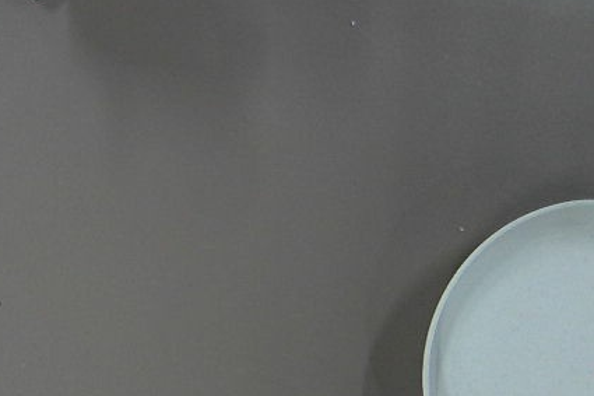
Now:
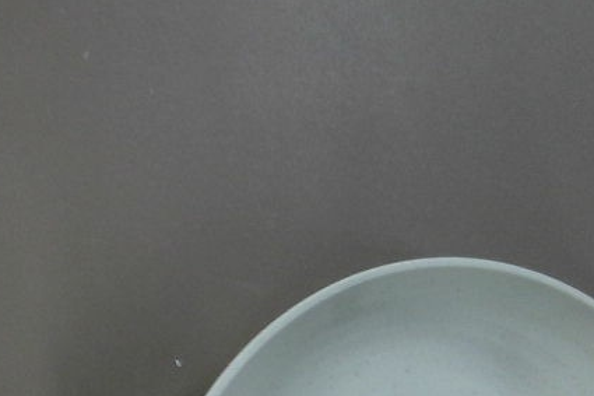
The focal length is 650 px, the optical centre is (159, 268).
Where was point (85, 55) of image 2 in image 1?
[443, 45]
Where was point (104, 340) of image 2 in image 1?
[421, 201]
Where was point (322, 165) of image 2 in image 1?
[565, 128]
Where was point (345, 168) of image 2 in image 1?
[579, 132]
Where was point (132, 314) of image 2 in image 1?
[438, 190]
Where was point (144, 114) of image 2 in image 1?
[468, 83]
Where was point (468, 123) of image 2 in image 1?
out of view
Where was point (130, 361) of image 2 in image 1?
[432, 214]
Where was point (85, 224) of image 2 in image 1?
[424, 139]
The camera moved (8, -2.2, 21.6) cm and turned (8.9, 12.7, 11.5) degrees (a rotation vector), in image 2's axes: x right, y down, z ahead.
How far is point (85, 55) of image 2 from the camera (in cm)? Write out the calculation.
In image 1: (443, 45)
Lens distortion: small
With the camera's turn undone = (443, 45) rotated by (-8.9, -12.7, -11.5) degrees = (242, 130)
Disparity in x = 242 − 85 = 157 px
Pixels from centre = 242 − 159 = 83 px
Depth = (focal length × move right − pixels from centre × move ahead) ÷ disparity = (650 × 8 − 83 × 21.6) ÷ 157 = (5200 − 1792.8) ÷ 157 = 3407.2 ÷ 157 = 21.7 cm
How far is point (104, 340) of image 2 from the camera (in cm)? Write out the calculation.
In image 1: (421, 201)
Lens distortion: small
With the camera's turn undone = (421, 201) rotated by (-8.9, -12.7, -11.5) degrees = (257, 269)
Disparity in x = 257 − 104 = 153 px
Pixels from centre = 257 − 159 = 98 px
Depth = (focal length × move right − pixels from centre × move ahead) ÷ disparity = (650 × 8 − 98 × 21.6) ÷ 153 = (5200 − 2116.8) ÷ 153 = 3083.2 ÷ 153 = 20.2 cm
